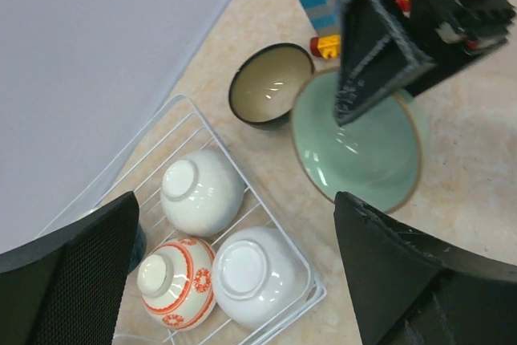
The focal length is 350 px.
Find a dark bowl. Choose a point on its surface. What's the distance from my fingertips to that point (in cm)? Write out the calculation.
Where the fingertips would meet: at (236, 200), depth ~ 14.9 cm
Dark bowl: at (272, 75), depth ~ 49.3 cm
Forward = object depth - fingertip depth = 49.3 - 14.9 = 34.4 cm
Right of the fingertips ~ 5.1 cm
Down from the fingertips ~ -13.3 cm
Distance = sqrt(forward**2 + right**2 + down**2) = sqrt(34.4**2 + 5.1**2 + (-13.3)**2) = 37.2 cm
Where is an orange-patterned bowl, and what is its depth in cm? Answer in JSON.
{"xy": [175, 271], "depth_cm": 39.4}
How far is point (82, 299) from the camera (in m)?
0.094
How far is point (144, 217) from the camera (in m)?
0.569
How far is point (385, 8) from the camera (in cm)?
19.0
